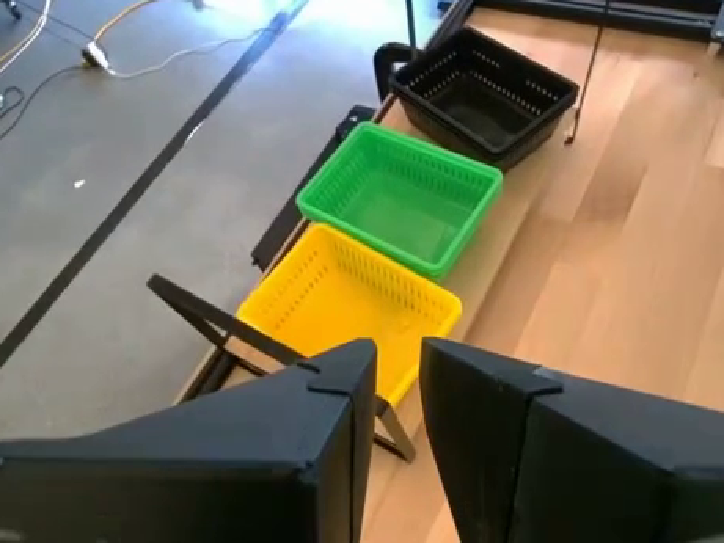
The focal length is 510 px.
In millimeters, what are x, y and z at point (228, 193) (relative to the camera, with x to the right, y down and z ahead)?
(-455, -264, 1724)

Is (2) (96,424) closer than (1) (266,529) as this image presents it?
No

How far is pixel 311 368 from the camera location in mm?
80

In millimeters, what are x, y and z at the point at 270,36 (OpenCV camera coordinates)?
(-390, -1001, 2164)

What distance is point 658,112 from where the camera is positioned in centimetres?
60.1

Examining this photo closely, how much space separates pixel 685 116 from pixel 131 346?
142.7 centimetres

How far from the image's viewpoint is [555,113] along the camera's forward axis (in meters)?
0.496

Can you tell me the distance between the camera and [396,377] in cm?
44.9

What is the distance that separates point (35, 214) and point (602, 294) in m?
1.971

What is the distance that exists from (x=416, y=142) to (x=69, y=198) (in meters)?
1.772

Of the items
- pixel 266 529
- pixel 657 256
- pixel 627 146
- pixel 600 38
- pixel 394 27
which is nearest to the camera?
pixel 266 529

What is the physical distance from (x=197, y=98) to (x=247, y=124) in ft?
1.009

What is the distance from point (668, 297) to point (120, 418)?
134.3cm

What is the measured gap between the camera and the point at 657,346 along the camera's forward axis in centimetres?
46.3

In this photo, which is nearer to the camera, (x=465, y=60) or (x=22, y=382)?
(x=465, y=60)

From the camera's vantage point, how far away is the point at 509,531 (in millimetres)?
62

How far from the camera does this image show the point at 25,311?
1603 mm

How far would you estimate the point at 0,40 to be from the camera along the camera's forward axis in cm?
244.8

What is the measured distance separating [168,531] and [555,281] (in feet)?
1.714

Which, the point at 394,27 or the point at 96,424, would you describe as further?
the point at 394,27

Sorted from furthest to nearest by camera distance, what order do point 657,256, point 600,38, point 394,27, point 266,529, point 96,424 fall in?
1. point 394,27
2. point 96,424
3. point 600,38
4. point 657,256
5. point 266,529

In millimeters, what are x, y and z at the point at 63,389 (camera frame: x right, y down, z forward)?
(-862, 343, 1434)

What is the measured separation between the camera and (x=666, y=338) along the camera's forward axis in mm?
464
